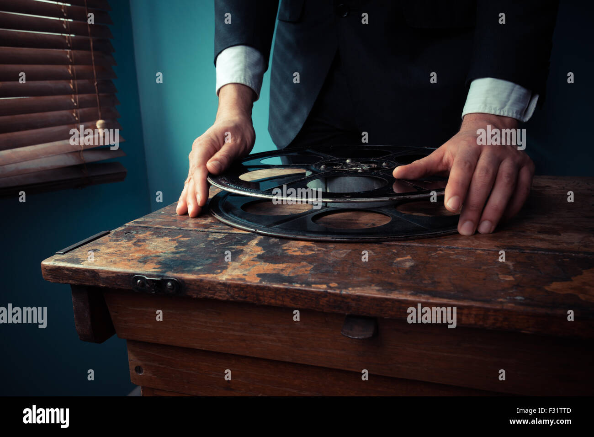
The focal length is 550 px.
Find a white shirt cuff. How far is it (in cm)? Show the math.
Position in the image: (500, 98)
Endpoints: (468, 94), (536, 104)
Apparent size = √((536 − 468)² + (104 − 94)²) = 69 px
Physical size ≈ 9.2 cm
Depth = focal length × physical size / apparent size = 550 × 9.2 / 69 = 73.3 cm
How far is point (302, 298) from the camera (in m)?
0.54
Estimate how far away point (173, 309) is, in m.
0.61
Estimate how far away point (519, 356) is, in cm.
52.3
